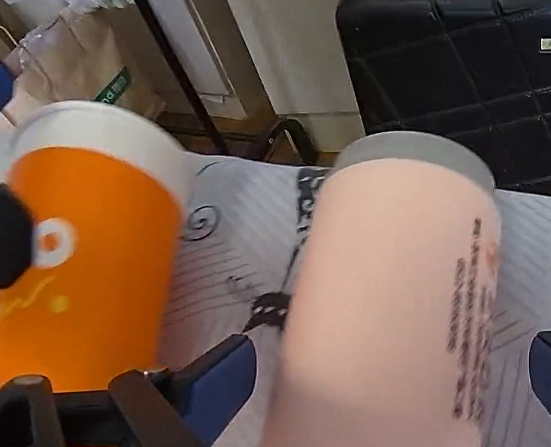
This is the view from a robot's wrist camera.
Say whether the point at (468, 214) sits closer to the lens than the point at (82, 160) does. yes
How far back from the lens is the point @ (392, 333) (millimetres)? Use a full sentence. The image puts the point @ (392, 333) at a depth of 110 mm.
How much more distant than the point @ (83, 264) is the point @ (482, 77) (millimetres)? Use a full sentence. The distance from the camera to the point @ (482, 77) minus the distance to the point @ (83, 264) comes out to 467 mm.
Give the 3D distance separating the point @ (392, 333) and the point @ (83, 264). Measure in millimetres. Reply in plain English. Straight-line distance, the point @ (392, 333) to the point @ (83, 264): 107 mm.
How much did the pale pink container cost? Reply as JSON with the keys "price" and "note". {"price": null, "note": "The photo can't show what it cost."}
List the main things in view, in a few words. Orange container, pale pink container, patterned white cloth, black quilted seat, paper bag
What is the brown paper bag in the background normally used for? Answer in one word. Carrying
